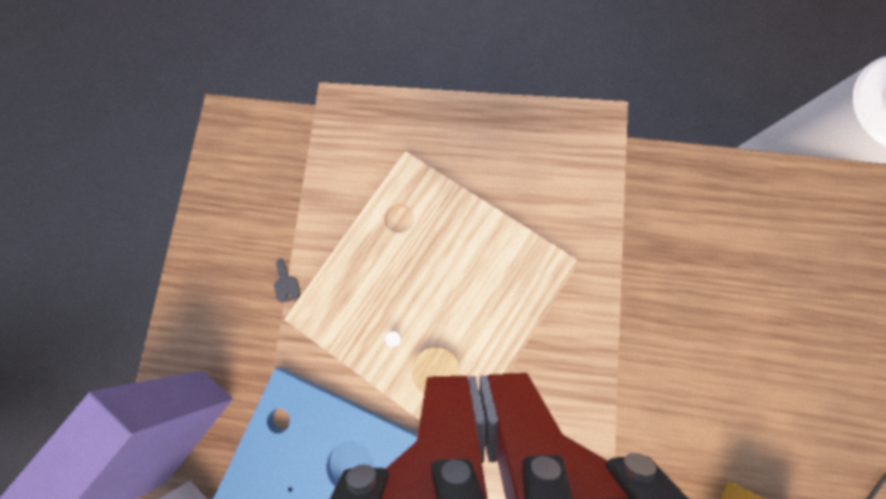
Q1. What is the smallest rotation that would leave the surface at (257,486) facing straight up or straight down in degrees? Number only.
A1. 0

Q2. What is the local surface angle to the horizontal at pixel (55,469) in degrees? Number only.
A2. 0

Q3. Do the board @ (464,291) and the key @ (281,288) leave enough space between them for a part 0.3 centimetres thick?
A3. Yep

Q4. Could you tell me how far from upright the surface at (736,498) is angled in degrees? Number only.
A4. 0

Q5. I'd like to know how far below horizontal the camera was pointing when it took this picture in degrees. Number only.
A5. 80

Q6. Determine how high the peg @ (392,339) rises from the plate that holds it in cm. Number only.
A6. 1.3

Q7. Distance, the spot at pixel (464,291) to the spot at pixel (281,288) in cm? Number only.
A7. 16.1

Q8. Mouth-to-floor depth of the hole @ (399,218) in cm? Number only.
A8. 0.8

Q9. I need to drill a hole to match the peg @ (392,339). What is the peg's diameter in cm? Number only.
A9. 1.1

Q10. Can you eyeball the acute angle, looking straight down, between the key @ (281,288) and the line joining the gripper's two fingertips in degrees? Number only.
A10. 76

